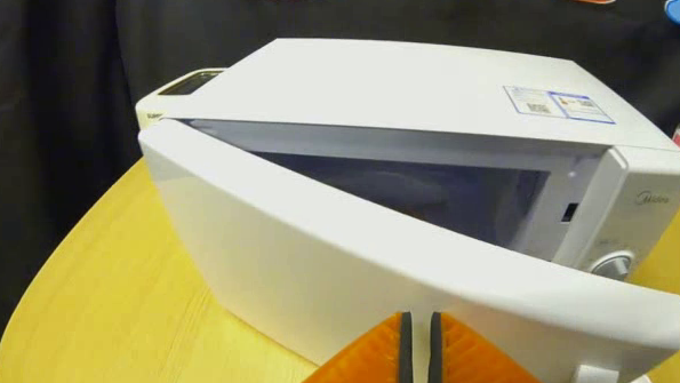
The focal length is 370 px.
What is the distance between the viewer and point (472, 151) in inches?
8.90

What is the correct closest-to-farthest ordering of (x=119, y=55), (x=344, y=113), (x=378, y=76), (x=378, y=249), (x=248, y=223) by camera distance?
(x=378, y=249), (x=248, y=223), (x=344, y=113), (x=378, y=76), (x=119, y=55)

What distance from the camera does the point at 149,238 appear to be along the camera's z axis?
1.640ft

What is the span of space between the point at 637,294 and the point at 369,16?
626mm

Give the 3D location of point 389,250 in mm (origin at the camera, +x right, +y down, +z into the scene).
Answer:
(19, 28, 147)

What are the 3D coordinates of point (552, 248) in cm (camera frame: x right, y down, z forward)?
(18.1, 6.1, 27.5)

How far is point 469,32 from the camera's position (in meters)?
0.550

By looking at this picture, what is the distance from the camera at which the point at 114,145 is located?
0.798 m

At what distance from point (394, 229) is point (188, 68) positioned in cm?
77.0

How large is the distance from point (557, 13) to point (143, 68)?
2.948 feet

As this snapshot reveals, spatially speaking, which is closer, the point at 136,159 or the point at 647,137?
the point at 647,137

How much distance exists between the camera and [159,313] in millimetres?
390

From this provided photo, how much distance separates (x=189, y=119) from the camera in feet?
0.850

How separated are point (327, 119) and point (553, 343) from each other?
0.199m

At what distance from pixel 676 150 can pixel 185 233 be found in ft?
1.309

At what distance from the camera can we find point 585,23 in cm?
46.8

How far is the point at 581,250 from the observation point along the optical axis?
0.240 m

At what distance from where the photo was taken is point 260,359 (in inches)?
13.86

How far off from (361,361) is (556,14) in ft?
2.152

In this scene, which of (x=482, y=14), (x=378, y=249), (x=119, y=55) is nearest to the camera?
(x=378, y=249)

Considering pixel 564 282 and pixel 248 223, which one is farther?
pixel 248 223

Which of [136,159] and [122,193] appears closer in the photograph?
[122,193]

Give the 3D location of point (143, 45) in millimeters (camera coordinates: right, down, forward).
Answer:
(-492, -369, 718)
